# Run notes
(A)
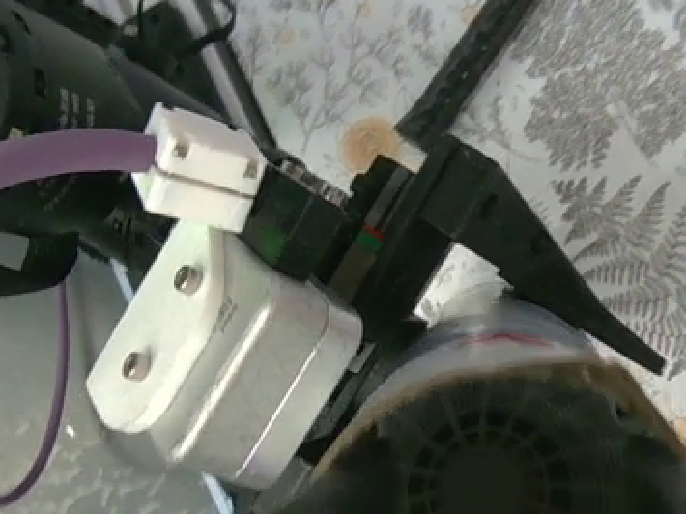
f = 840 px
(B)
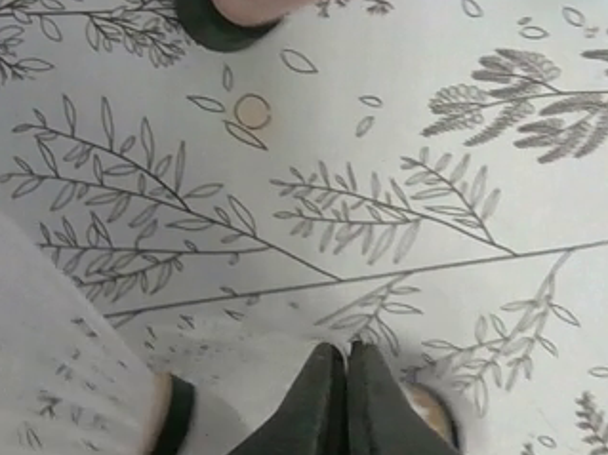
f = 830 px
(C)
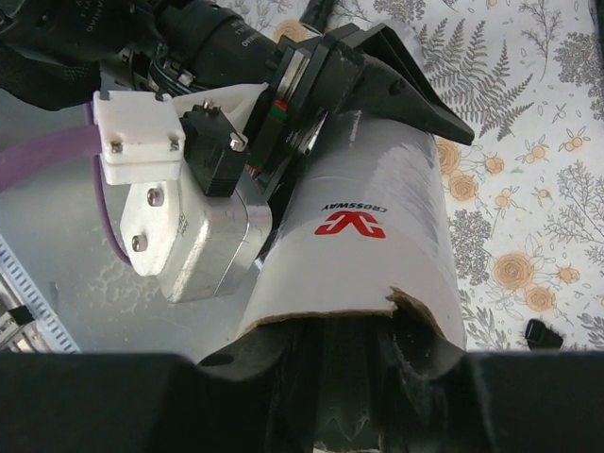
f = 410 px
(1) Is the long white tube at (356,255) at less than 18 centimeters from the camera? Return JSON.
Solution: {"result": true}
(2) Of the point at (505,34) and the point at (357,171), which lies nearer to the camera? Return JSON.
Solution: {"result": "point at (357,171)"}
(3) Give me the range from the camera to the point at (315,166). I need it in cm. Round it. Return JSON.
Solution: {"result_cm": 16}
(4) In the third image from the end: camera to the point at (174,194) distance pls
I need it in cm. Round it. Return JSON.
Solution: {"result_cm": 16}
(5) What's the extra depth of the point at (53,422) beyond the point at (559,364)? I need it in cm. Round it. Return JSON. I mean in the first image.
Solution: {"result_cm": 47}
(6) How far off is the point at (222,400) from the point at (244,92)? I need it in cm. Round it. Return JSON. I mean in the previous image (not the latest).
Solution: {"result_cm": 7}
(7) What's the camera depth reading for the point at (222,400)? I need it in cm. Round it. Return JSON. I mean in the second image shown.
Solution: {"result_cm": 19}
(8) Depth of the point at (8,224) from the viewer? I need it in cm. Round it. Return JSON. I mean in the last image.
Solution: {"result_cm": 66}
